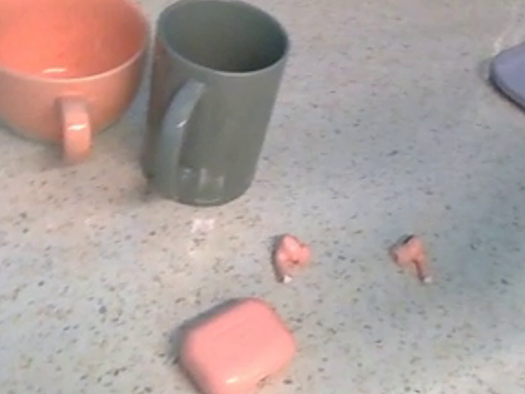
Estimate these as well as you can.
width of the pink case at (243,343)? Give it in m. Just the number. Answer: 0.057
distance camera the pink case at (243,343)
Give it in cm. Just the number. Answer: 37.7
